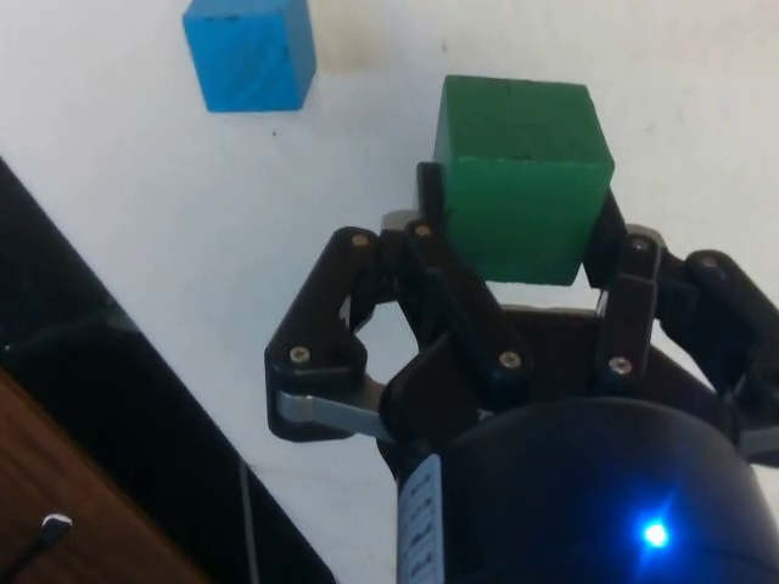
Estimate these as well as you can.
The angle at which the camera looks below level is 47°.
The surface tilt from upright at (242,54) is 90°.
